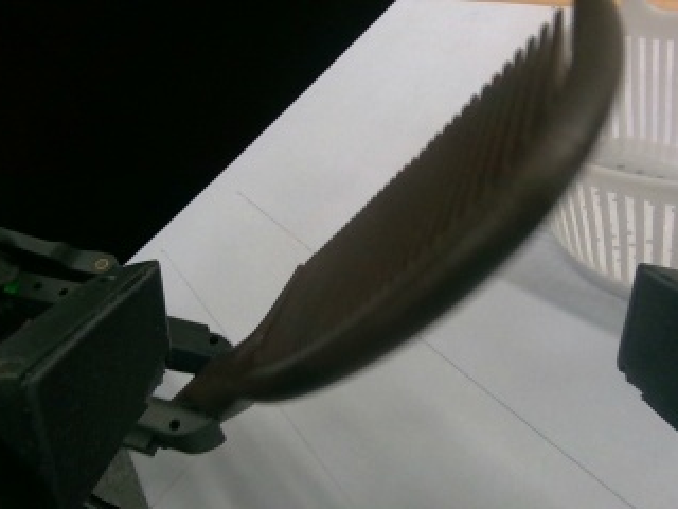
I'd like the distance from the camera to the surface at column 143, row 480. Its depth is about 320 mm.
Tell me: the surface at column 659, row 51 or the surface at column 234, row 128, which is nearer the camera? The closer one is the surface at column 659, row 51.
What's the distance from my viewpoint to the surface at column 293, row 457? That's 275 mm.
